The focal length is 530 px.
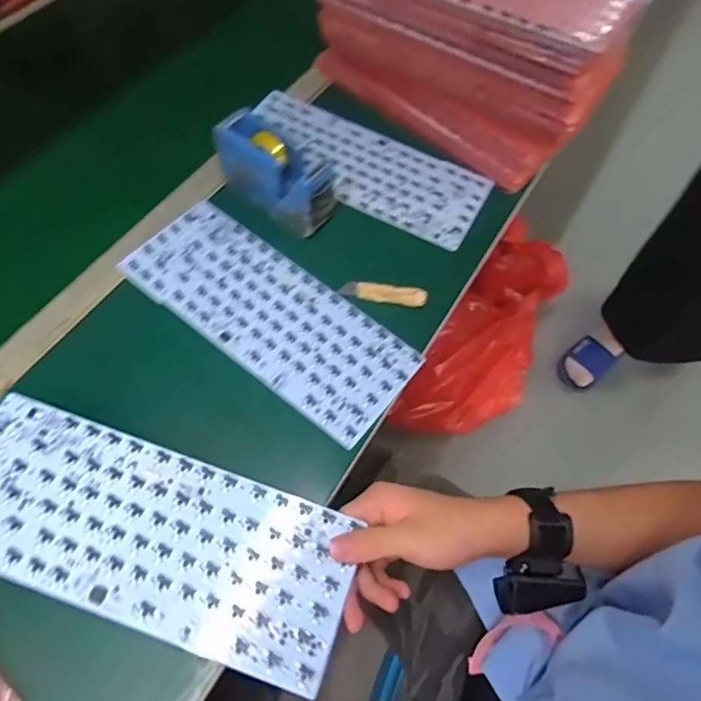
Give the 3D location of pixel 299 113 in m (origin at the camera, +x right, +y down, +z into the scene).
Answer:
(-0.065, -0.300, 0.666)

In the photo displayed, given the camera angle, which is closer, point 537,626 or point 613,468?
point 537,626

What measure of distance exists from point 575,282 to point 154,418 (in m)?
1.167

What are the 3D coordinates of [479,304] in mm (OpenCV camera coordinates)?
(288, -102, 1174)

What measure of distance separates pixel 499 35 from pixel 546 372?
107.2cm

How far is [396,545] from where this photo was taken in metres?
0.392

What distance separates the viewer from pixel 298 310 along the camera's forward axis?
534 mm

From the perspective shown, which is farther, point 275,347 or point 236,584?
point 275,347

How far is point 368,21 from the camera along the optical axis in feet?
1.903

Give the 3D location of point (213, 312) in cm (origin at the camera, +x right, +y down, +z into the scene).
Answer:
(-13.8, -3.8, 52.7)

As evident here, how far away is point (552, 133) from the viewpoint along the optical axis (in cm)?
55.2

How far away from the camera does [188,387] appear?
0.527m

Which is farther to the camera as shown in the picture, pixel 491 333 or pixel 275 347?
pixel 491 333

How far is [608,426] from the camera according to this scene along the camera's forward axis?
142.5 cm

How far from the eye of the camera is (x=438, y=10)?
529 millimetres

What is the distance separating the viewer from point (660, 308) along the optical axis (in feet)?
3.888

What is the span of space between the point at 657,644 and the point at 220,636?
0.273m

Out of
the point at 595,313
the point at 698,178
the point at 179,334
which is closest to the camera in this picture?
the point at 179,334

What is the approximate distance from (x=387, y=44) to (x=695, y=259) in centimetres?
82.0

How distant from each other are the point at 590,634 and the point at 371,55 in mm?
614

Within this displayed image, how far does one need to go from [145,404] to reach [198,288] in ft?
0.419

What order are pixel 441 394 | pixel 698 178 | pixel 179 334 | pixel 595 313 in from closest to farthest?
pixel 179 334, pixel 698 178, pixel 441 394, pixel 595 313

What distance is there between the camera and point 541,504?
0.425 metres
